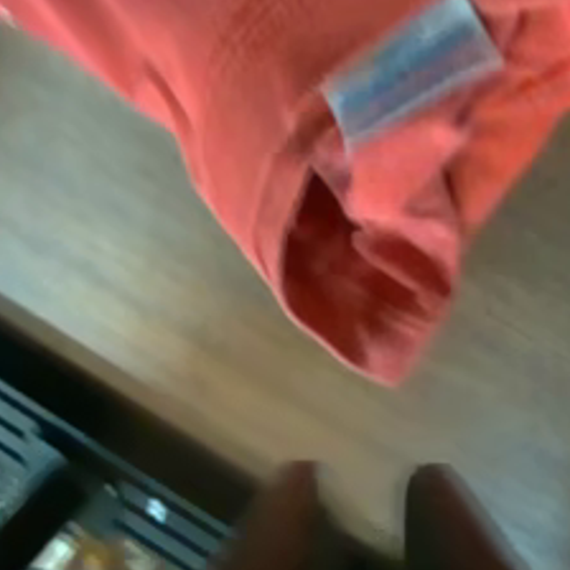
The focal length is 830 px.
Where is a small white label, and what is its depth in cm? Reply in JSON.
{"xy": [438, 54], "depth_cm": 15.9}
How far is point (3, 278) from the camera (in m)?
0.34
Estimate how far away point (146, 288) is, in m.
0.31
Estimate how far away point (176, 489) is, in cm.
34.1
